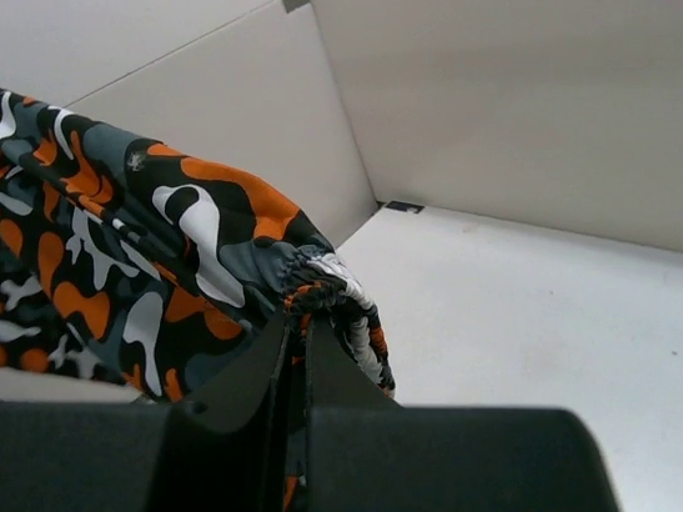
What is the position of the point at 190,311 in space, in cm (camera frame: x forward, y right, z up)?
(19.9, -6.2, -2.3)

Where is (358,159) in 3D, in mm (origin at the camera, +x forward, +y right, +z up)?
(1271, 44, 251)

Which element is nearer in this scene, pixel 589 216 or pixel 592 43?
pixel 592 43

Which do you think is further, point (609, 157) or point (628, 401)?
point (609, 157)

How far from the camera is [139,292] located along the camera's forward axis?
222 mm

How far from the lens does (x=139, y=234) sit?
0.205m

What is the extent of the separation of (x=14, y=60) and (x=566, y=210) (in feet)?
3.172

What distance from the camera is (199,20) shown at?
88.8 centimetres

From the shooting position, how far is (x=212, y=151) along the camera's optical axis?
978 mm

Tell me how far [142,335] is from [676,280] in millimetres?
822

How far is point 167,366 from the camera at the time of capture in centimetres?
20.5

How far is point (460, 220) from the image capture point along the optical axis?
1.074 m

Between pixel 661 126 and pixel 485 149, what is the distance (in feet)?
1.015

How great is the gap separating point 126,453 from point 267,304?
12.4 centimetres

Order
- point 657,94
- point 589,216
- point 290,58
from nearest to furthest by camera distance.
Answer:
point 657,94 → point 589,216 → point 290,58

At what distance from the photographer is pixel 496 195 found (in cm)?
103.5

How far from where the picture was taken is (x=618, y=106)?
2.465 feet

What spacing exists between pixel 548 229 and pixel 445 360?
0.355 meters

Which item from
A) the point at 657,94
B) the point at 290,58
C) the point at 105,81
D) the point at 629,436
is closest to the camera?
the point at 629,436

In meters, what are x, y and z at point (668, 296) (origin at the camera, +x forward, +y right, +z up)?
(0.752, 0.496, -0.062)

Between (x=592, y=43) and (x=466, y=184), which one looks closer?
(x=592, y=43)

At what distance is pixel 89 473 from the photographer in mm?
30

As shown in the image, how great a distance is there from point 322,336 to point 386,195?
1.199 metres
